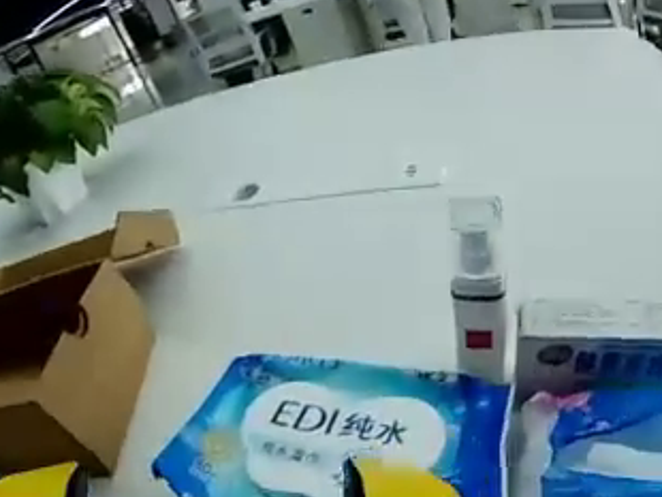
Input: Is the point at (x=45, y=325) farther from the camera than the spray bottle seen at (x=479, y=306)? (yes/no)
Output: Yes
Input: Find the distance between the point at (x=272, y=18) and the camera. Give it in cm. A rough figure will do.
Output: 318 cm
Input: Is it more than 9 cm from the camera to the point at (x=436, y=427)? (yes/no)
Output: Yes
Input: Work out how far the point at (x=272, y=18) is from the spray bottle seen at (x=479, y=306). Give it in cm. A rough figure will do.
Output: 351 cm
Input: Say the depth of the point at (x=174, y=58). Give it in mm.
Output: 4931 mm
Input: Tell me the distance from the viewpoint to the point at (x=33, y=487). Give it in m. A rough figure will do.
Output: 0.07 m
